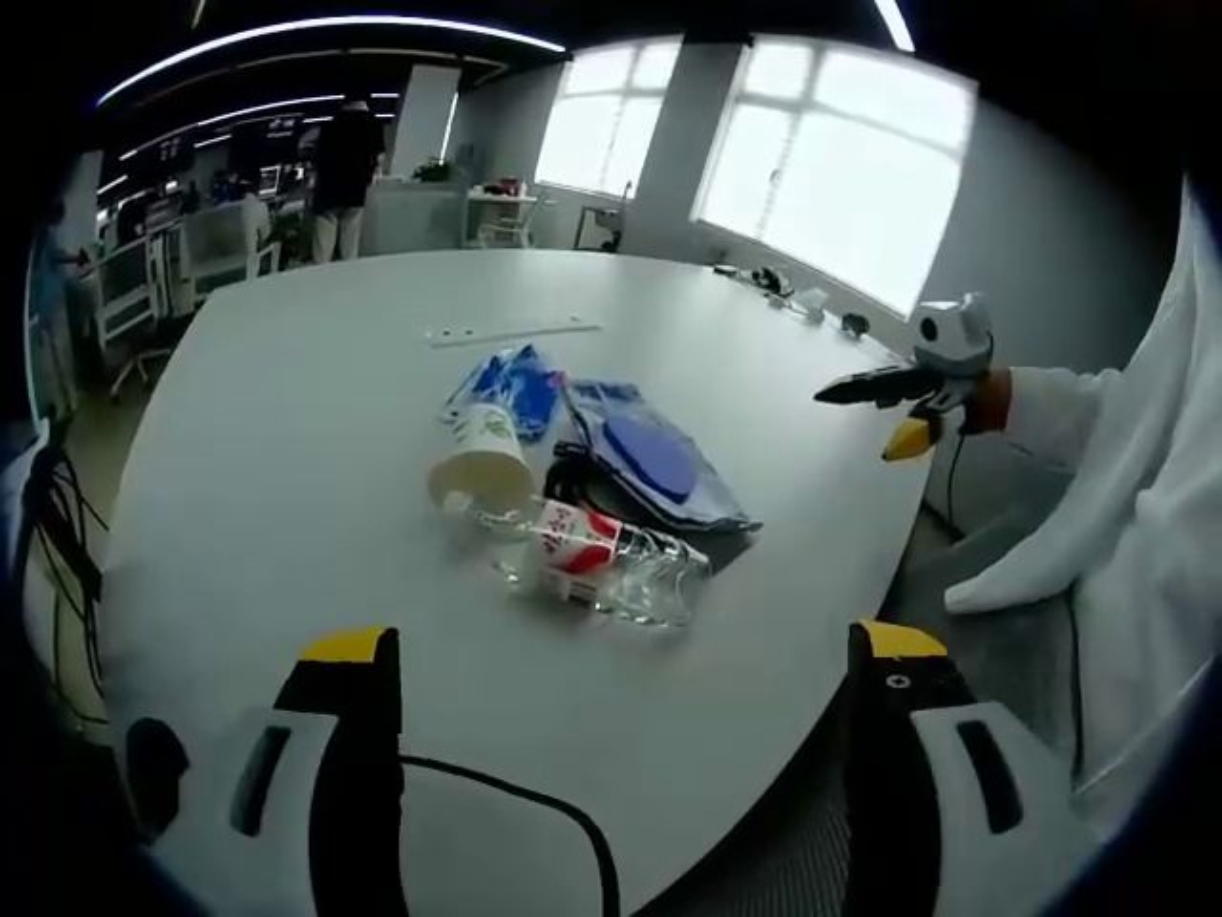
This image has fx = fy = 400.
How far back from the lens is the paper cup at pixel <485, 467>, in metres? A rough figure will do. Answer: 0.26 m.
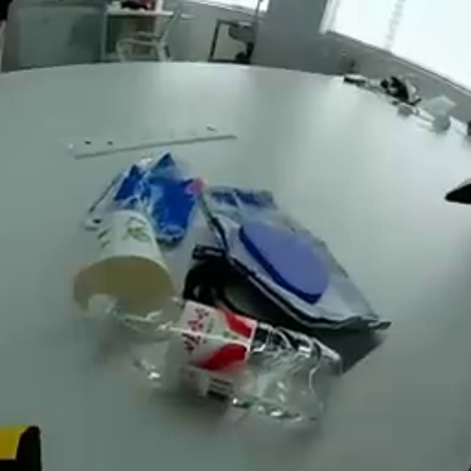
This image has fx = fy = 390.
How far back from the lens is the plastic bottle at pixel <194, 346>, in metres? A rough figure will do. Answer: 0.23 m.
